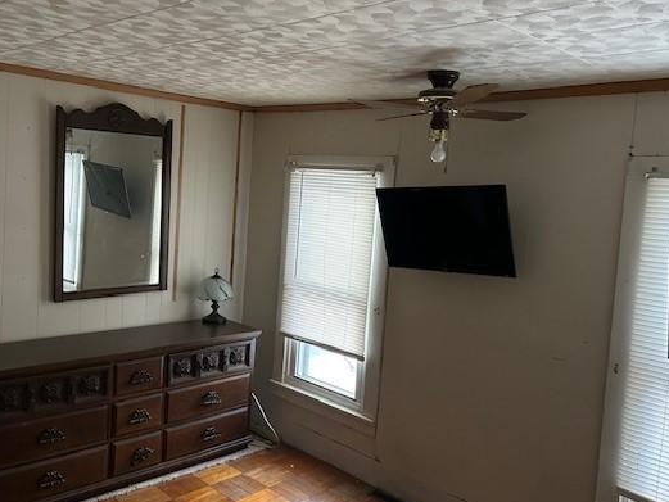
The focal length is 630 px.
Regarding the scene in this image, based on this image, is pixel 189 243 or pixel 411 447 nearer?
pixel 411 447

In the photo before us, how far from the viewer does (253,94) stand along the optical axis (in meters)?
3.68

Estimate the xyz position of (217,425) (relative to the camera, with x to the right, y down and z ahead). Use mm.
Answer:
(-719, 1075, 3905)

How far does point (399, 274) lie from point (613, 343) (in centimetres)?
120

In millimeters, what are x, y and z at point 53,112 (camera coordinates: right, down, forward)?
(-1519, -750, 3422)

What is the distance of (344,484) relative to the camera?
147 inches

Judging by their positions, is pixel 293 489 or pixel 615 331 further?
pixel 293 489

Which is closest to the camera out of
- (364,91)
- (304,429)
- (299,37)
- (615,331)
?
(299,37)

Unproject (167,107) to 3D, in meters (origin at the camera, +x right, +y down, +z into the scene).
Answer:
(-1.03, -0.89, 3.89)

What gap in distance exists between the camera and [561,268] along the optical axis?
288 cm

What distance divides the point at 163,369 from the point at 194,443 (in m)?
0.54

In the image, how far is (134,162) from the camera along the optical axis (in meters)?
3.76

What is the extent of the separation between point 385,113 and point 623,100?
1329 mm

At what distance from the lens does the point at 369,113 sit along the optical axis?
3.67 meters

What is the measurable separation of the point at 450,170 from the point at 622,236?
3.13 ft

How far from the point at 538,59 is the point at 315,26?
0.88m

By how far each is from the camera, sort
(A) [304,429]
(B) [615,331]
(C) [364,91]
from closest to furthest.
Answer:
1. (B) [615,331]
2. (C) [364,91]
3. (A) [304,429]

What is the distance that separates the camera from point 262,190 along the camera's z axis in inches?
170

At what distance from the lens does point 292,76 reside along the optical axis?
300 centimetres

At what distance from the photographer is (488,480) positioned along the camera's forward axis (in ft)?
10.4

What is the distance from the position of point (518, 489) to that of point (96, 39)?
2.77 meters

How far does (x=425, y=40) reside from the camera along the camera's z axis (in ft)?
6.96
